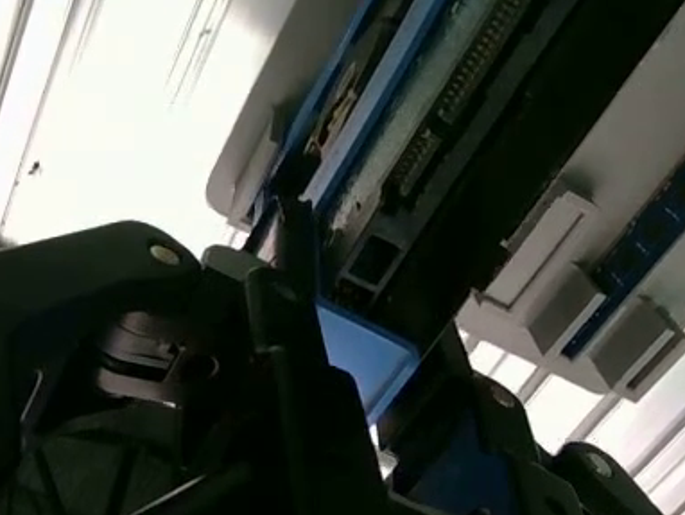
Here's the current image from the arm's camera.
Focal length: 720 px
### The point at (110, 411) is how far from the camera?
It's roughly 0.101 metres from the lens.

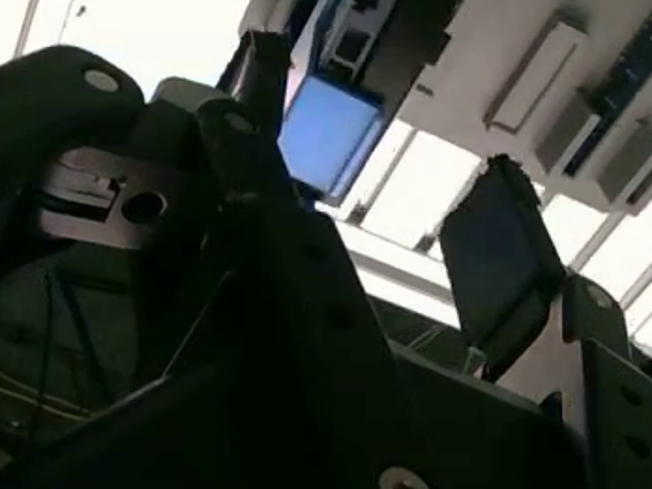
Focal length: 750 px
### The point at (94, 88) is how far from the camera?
It's roughly 0.101 metres from the lens.

